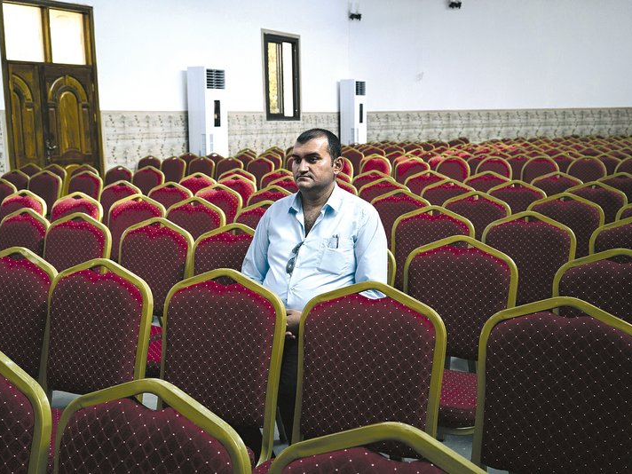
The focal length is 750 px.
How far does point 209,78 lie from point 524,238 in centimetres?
1162

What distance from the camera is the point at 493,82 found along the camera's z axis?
2108 cm

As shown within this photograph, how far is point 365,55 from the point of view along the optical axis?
20076 millimetres

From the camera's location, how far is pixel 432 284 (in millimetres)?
3296

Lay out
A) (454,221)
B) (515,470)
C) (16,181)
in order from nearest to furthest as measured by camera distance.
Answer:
(515,470) → (454,221) → (16,181)

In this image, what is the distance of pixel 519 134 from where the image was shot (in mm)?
21553

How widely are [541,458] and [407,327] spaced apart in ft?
1.78

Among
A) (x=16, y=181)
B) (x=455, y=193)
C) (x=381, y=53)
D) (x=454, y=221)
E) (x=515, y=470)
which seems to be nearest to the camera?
(x=515, y=470)

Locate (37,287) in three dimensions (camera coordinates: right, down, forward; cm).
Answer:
(-110, 20, 294)

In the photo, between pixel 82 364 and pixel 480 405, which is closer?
pixel 480 405

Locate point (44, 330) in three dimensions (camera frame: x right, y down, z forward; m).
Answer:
(-1.07, 0.37, 2.93)

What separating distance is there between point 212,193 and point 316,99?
13438 millimetres

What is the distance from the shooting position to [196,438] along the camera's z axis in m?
1.44

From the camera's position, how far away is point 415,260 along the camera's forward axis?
335cm

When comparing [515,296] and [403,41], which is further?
[403,41]

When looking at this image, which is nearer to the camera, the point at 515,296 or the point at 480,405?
the point at 480,405

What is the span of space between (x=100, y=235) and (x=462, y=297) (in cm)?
212

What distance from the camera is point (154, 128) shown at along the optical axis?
14194 mm

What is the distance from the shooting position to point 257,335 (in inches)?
98.5

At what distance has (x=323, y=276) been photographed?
10.3 feet

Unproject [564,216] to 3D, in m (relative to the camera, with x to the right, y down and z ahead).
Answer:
(1.53, -0.13, 4.62)

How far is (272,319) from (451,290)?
106cm

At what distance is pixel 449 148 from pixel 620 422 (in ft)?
36.6
